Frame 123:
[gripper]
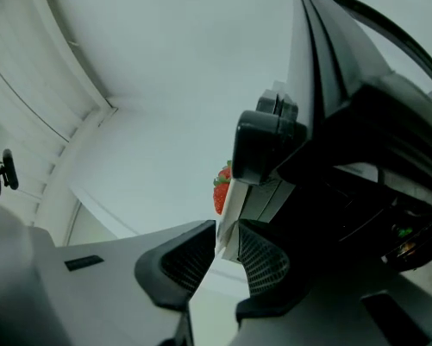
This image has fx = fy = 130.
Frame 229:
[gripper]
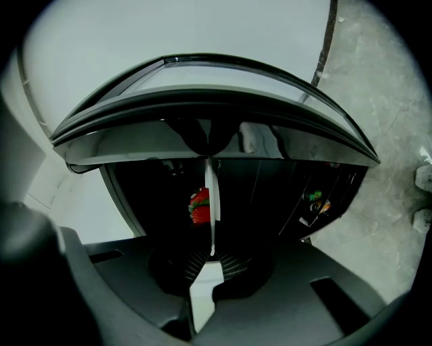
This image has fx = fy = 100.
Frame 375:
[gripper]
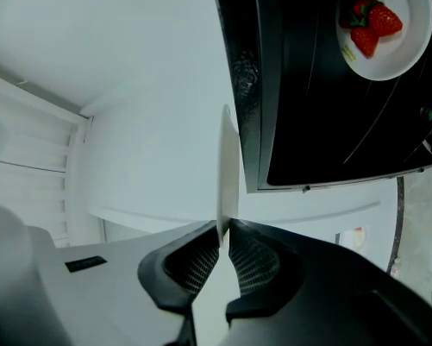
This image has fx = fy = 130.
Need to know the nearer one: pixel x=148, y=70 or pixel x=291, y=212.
Pixel x=291, y=212

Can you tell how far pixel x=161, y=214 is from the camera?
73.8 centimeters

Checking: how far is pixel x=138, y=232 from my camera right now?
95.1 centimeters

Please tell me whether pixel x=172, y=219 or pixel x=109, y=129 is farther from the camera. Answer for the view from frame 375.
Pixel x=109, y=129

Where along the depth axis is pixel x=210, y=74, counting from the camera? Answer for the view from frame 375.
64.9 centimeters

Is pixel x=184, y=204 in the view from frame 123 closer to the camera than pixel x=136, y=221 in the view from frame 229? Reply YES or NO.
NO

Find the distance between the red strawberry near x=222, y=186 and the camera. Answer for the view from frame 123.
14.1 centimeters

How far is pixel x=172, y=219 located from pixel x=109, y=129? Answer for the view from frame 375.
94.2 centimeters

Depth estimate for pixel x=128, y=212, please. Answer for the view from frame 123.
78.9 centimeters

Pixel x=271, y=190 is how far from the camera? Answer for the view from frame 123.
11.9 centimeters

